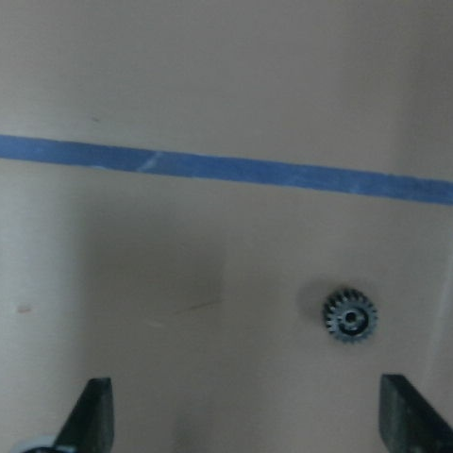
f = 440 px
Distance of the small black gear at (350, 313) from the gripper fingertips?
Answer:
The small black gear at (350, 313) is 6.1 centimeters away.
